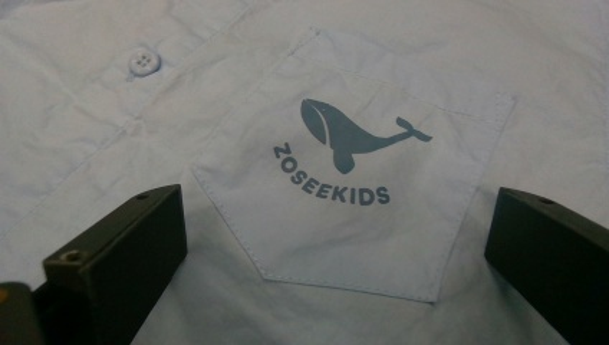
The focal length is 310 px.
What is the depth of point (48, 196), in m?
0.10
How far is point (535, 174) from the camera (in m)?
0.11
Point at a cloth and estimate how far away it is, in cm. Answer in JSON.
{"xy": [107, 137], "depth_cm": 11.2}
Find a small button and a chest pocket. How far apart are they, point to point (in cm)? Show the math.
Small button: at (144, 61), depth ≈ 13.0 cm
Chest pocket: at (339, 167), depth ≈ 10.6 cm
Offset in the image plane ≈ 9.1 cm
Depth offset = 13.0 − 10.6 = 2.4 cm
Distance = √(offset in the image plane² + depth offset²) = √(9.1² + 2.4²) = 9.4 cm
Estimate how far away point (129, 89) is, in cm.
12.2
